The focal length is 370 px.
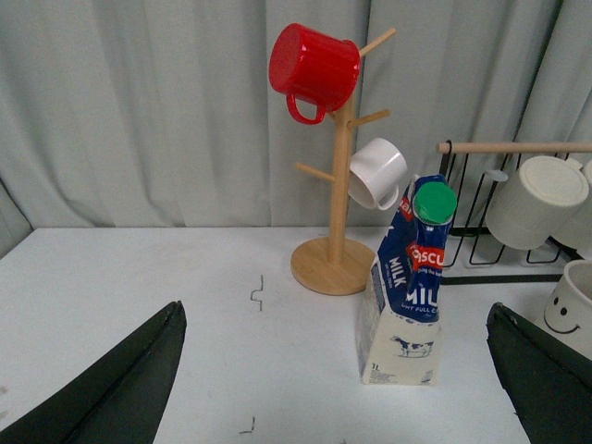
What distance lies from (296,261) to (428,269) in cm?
25.9

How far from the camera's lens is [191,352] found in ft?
1.324

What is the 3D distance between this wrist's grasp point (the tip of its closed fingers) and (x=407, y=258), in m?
0.252

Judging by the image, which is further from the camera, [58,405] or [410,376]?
[410,376]

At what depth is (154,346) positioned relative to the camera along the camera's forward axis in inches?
3.18

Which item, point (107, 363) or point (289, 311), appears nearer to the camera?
point (107, 363)

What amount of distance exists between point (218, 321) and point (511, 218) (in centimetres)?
37.6

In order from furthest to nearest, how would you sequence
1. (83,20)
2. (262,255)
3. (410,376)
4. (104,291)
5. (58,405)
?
(262,255) > (104,291) > (83,20) > (410,376) > (58,405)

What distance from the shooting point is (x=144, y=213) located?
1.956ft

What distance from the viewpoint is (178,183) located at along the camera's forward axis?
55.2 centimetres

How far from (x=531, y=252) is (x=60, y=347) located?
640 millimetres

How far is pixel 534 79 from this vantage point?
1.573 ft

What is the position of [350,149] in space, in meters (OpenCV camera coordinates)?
(0.063, -0.091, 0.429)

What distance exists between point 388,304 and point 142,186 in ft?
1.368

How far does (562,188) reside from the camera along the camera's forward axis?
1.337 ft

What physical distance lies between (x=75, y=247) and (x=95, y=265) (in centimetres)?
7.0

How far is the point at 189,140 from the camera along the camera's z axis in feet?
1.660

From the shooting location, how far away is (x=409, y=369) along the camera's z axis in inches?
13.38

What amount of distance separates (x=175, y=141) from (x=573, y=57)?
51.3cm

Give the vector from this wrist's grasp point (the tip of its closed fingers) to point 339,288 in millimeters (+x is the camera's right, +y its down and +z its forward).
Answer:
(47, 56, 372)

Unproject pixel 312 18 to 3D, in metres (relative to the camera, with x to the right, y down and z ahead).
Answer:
(0.019, -0.244, 0.429)

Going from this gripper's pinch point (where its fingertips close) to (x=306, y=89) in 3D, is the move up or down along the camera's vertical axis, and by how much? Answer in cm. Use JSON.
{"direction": "up", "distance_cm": 15.6}

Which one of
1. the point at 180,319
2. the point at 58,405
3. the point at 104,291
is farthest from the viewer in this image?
the point at 104,291

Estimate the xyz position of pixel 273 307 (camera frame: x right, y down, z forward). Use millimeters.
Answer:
(-28, 100, 463)

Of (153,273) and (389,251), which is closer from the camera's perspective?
(389,251)

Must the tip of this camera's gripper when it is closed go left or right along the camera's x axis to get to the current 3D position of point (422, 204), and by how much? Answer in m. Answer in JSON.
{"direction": "right", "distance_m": 0.084}

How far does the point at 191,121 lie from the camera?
1.609 feet
